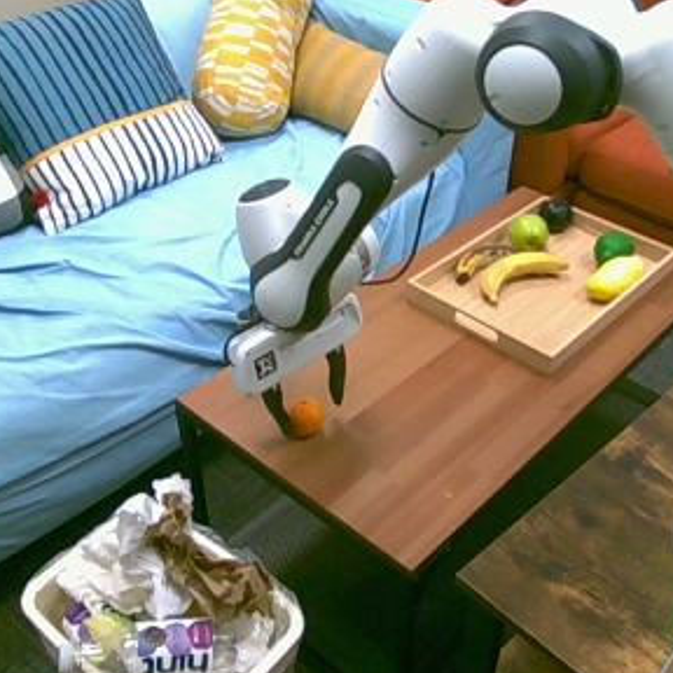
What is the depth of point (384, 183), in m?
0.932
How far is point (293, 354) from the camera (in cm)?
121.0
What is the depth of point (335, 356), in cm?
127.0
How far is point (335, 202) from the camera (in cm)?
95.6
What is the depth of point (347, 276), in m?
1.056
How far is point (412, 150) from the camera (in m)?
0.930
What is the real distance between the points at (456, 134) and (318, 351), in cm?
41.6
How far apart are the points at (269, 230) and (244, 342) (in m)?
0.154
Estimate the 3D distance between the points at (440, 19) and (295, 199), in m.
0.317
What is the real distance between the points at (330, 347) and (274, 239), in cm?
20.3
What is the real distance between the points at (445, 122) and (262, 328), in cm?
40.0
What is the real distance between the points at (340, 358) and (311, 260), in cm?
31.0
